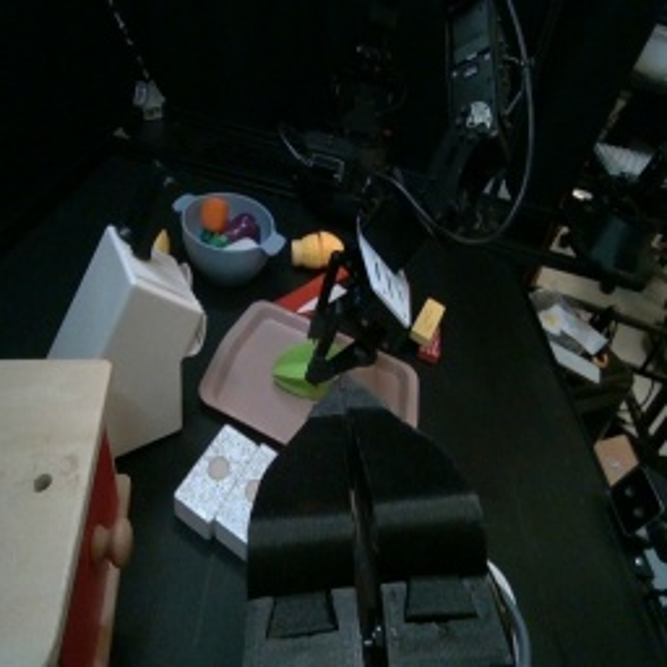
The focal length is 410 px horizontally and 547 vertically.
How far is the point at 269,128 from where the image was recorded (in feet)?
2.912

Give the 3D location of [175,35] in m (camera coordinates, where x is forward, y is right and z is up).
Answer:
(0.824, -0.324, 0.460)

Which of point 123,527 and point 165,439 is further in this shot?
point 165,439

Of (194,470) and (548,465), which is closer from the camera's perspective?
(194,470)

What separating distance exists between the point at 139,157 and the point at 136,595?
2.007 feet

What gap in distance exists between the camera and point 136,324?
0.307 metres

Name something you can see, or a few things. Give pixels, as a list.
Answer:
- starfruit [303,366]

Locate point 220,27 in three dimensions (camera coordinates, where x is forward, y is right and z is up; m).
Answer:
(0.807, -0.229, 0.462)

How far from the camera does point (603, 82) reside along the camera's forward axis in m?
0.741

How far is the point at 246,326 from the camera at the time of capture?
47.7 centimetres

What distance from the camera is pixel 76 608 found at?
0.226 metres

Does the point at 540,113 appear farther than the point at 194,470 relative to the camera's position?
Yes

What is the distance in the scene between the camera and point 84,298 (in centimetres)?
33.0

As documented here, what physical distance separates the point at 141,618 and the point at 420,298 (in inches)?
17.83

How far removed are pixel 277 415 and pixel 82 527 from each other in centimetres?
21.7

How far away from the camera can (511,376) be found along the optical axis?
52.6 cm

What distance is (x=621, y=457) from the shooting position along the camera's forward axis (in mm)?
1090

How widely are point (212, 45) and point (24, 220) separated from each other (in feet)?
1.527
